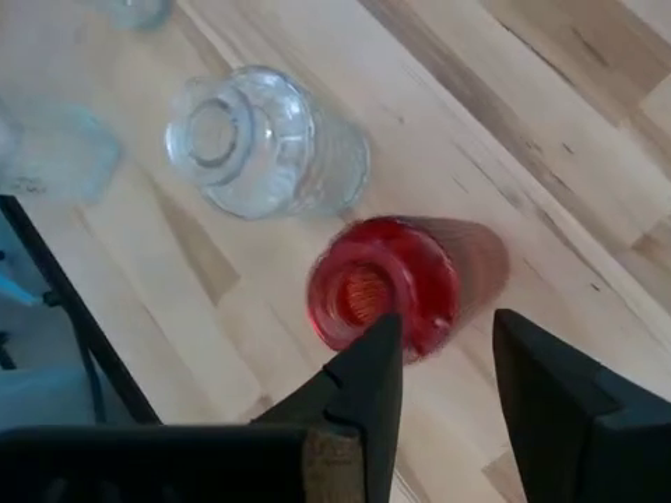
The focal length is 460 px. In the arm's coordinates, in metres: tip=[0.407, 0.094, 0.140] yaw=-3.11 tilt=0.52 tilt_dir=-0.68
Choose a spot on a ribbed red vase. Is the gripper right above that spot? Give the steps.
Ribbed red vase: at (420, 267)
Going straight down, the gripper lands at: (534, 280)
Gap right in the picture ≈ -0.018 m
Gap up in the picture ≈ 0.013 m
Picture right, in the arm's axes = (cos(yaw), sin(yaw)) = (cos(-3.11), sin(-3.11)) = (-1.000, -0.032)
Picture up, in the arm's axes = (-sin(yaw), cos(yaw)) = (0.032, -1.000)
Move = gap right × picture right + gap up × picture up = -0.018 × (-1.000, -0.032) + 0.013 × (0.032, -1.000) = (0.018, -0.012) m
Goal = tip + move = (0.407, 0.094) + (0.018, -0.012) = (0.425, 0.082) m
Length of the move = √(0.018² + (-0.012)²) = 0.022 m
Lined up (within 0.02 m)? 0.022 ≥ 0.02, so no
